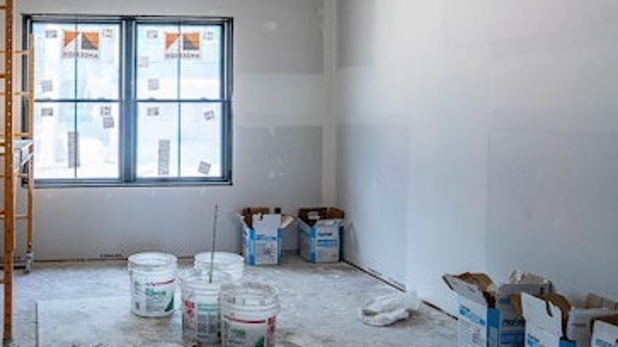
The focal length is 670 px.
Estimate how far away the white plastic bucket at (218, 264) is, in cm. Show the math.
Endpoints: (193, 258), (245, 268)
Real span ≈ 35.0 cm
Span in the image = sqrt((245 - 193)^2 + (268 - 258)^2) = 53 px
Depth = focal length * real span / span in the image = 670 * 35.0 / 53 = 442.5 cm
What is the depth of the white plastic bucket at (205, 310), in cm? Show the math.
Endpoints: (205, 268), (205, 343)
Real span ≈ 38.3 cm
Span in the image = 343 - 268 = 75 px
Depth = focal length * real span / span in the image = 670 * 38.3 / 75 = 342.1 cm
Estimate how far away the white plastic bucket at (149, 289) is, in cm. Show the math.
Endpoints: (152, 252), (152, 318)
Real span ≈ 38.0 cm
Span in the image = 318 - 252 = 66 px
Depth = focal length * real span / span in the image = 670 * 38.0 / 66 = 385.8 cm
